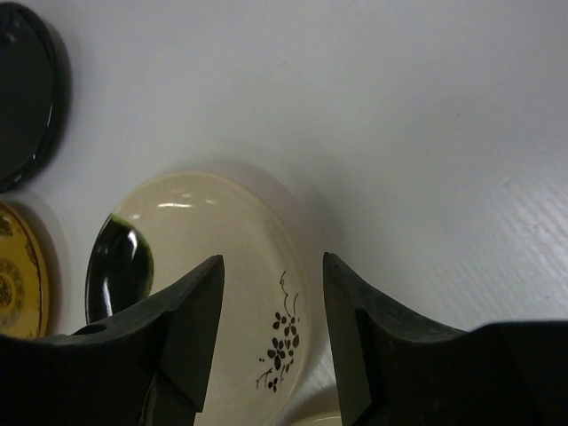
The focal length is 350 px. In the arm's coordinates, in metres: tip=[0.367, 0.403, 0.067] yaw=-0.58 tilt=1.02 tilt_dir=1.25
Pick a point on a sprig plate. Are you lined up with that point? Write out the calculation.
Sprig plate: pixel (244, 302)
Spot straight below the gripper: (294, 259)
Gap right in the image ≈ -0.032 m
Gap up in the image ≈ -0.023 m
Image right, in the arm's axes = (cos(yaw), sin(yaw)) = (cos(-0.58), sin(-0.58)) = (0.836, -0.548)
Image up, in the arm's axes = (-sin(yaw), cos(yaw)) = (0.548, 0.836)
Move = gap right × image right + gap up × image up = -0.032 × (0.836, -0.548) + (-0.023) × (0.548, 0.836) = (-0.039, -0.002) m
Goal = tip + move = (0.367, 0.403) + (-0.039, -0.002) = (0.328, 0.401) m
Length of the move = √((-0.039)² + (-0.002)²) = 0.039 m
Lined up (within 0.02 m)? 0.039 ≥ 0.02, so no
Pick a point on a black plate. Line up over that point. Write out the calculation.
Black plate: pixel (27, 89)
Spot straight below the gripper: (294, 259)
Gap right in the image ≈ -0.221 m
Gap up in the image ≈ 0.130 m
Image right, in the arm's axes = (cos(yaw), sin(yaw)) = (cos(-0.58), sin(-0.58)) = (0.836, -0.548)
Image up, in the arm's axes = (-sin(yaw), cos(yaw)) = (0.548, 0.836)
Move = gap right × image right + gap up × image up = -0.221 × (0.836, -0.548) + 0.130 × (0.548, 0.836) = (-0.114, 0.230) m
Goal = tip + move = (0.367, 0.403) + (-0.114, 0.230) = (0.253, 0.633) m
Length of the move = √((-0.114)² + 0.230²) = 0.257 m
Lined up before moving (within 0.02 m)? 0.257 ≥ 0.02, so no
